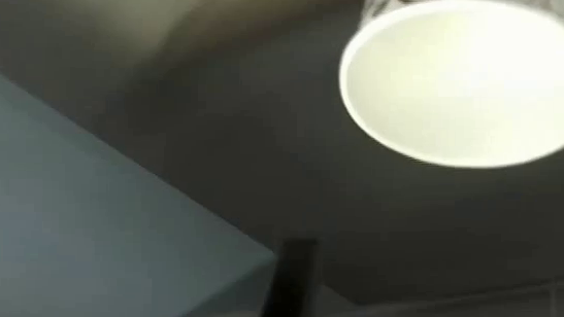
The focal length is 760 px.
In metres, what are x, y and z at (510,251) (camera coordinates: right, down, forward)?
(0.187, 0.076, 0.600)

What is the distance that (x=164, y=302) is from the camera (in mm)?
686

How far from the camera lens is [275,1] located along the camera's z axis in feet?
1.299

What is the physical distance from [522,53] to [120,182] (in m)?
0.457

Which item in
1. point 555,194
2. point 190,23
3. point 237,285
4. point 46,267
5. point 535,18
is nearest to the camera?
point 535,18

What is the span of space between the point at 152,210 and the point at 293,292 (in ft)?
1.781

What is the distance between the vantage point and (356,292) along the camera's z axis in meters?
0.722

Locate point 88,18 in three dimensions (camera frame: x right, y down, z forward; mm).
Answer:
(-103, -76, 431)

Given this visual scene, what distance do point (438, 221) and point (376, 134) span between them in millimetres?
318

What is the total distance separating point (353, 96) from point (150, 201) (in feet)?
1.388

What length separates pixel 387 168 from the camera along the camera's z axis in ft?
1.703

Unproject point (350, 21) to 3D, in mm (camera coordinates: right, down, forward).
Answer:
(36, -72, 400)

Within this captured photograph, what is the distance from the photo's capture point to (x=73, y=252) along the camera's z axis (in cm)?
62.1

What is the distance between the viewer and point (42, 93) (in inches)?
19.77

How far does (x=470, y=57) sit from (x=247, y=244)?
43.9 centimetres

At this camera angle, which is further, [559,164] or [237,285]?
[237,285]

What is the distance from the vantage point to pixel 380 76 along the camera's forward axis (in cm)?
25.5

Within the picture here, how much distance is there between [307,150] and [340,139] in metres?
0.029

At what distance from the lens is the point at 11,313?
579mm

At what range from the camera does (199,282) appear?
2.346 ft

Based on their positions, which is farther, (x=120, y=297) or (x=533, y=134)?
(x=120, y=297)

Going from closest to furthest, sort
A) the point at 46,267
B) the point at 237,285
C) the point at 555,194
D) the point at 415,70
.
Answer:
the point at 415,70 < the point at 555,194 < the point at 46,267 < the point at 237,285

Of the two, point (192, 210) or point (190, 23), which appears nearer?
point (190, 23)
